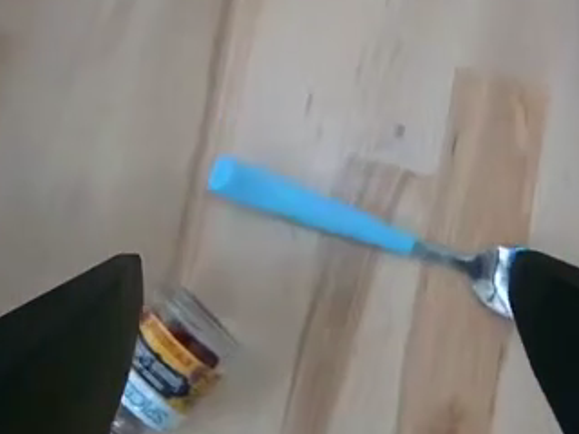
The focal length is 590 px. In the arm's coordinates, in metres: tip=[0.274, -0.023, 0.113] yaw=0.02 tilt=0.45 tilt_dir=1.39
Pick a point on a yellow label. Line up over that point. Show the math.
Yellow label: at (165, 367)
Going straight down, the gripper lands at: (270, 251)
Offset right in the image ≈ -0.038 m
Offset up in the image ≈ -0.036 m
Image right, in the arm's axes = (cos(yaw), sin(yaw)) = (cos(0.02), sin(0.02)) = (1.000, 0.020)
Image up, in the arm's axes = (-sin(yaw), cos(yaw)) = (-0.020, 1.000)
Move = offset right × image right + offset up × image up = -0.038 × (1.000, 0.020) + (-0.036) × (-0.020, 1.000) = (-0.037, -0.037) m
New position = tip + move = (0.274, -0.023) + (-0.037, -0.037) = (0.237, -0.060) m
Length of the move = √((-0.037)² + (-0.037)²) = 0.052 m
Already lined up (within 0.02 m)? 0.052 ≥ 0.02, so no
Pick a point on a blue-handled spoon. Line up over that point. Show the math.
Blue-handled spoon: at (322, 219)
Going straight down, the gripper lands at: (270, 251)
Offset right in the image ≈ 0.020 m
Offset up in the image ≈ 0.013 m
Image right, in the arm's axes = (cos(yaw), sin(yaw)) = (cos(0.02), sin(0.02)) = (1.000, 0.020)
Image up, in the arm's axes = (-sin(yaw), cos(yaw)) = (-0.020, 1.000)
Move = offset right × image right + offset up × image up = 0.020 × (1.000, 0.020) + 0.013 × (-0.020, 1.000) = (0.020, 0.013) m
New position = tip + move = (0.274, -0.023) + (0.020, 0.013) = (0.294, -0.010) m
Length of the move = √(0.020² + 0.013²) = 0.024 m
Already lined up (within 0.02 m)? 0.024 ≥ 0.02, so no
